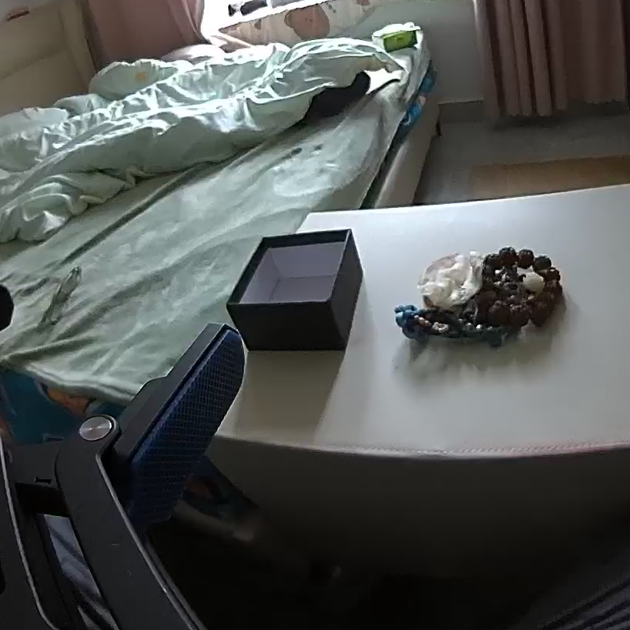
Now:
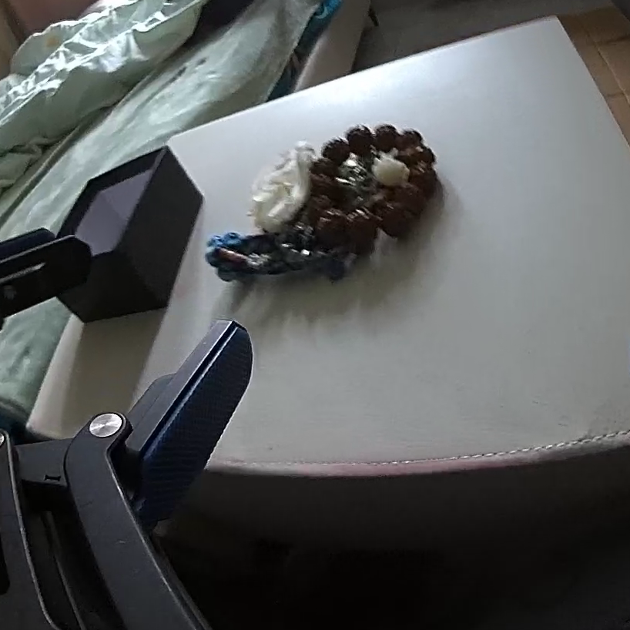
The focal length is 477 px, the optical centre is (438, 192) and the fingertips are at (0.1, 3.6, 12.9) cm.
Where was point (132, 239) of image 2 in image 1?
[335, 298]
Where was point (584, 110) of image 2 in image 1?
out of view
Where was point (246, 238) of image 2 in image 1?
[423, 310]
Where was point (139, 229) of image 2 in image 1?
[339, 291]
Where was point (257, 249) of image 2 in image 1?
[435, 319]
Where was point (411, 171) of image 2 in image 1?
[548, 283]
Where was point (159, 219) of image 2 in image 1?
[348, 285]
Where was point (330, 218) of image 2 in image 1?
[498, 306]
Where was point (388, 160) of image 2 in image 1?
[533, 274]
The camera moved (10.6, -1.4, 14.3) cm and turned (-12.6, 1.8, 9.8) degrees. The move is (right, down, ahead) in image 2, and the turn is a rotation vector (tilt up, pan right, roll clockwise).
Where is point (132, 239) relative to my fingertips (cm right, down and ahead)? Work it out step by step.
Match in image 1: (335, 298)
Lens distortion: too large to triangulate
Depth by eye ≈ 25.7 cm
Right of the camera ≈ -19.4 cm
Down from the camera ≈ 3.0 cm
From the fingertips = (right, down, depth) - fingertips = (-19.4, 3.0, 25.7) - (0.1, 3.6, 12.9) = (-19.5, -0.6, 12.8) cm
Between the fingers? no
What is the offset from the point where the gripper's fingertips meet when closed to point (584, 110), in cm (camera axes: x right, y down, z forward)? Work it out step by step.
Match in image 1: out of view, so can't triangulate
Depth by eye ≈ 29.1 cm
Right of the camera ≈ 9.4 cm
Down from the camera ≈ -5.3 cm
From the fingertips = (right, down, depth) - fingertips = (9.4, -5.3, 29.1) - (0.1, 3.6, 12.9) = (9.3, -8.9, 16.2) cm
Between the fingers? no
